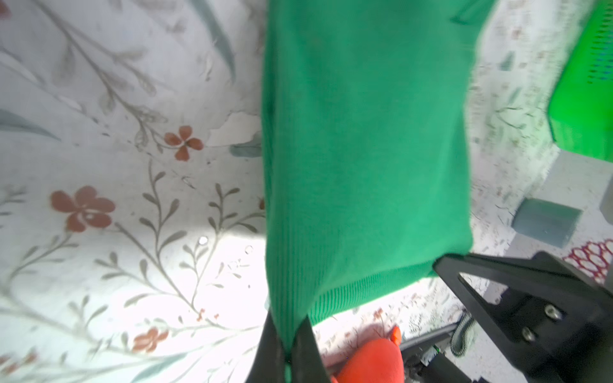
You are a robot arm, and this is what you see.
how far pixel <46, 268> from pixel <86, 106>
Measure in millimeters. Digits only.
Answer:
64
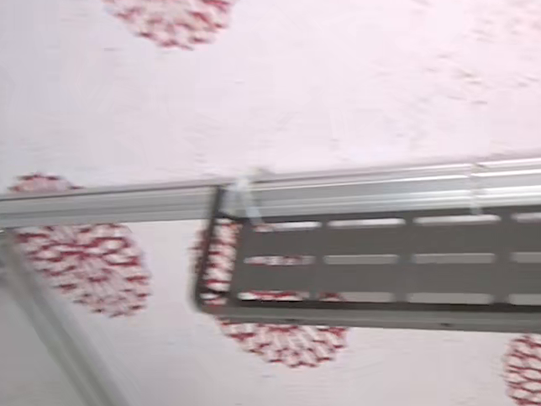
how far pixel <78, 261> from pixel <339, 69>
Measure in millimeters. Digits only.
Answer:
499
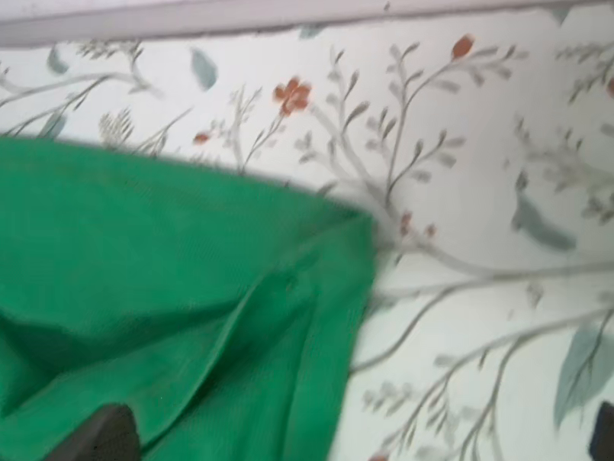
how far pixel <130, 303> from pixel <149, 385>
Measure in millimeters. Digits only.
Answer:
45
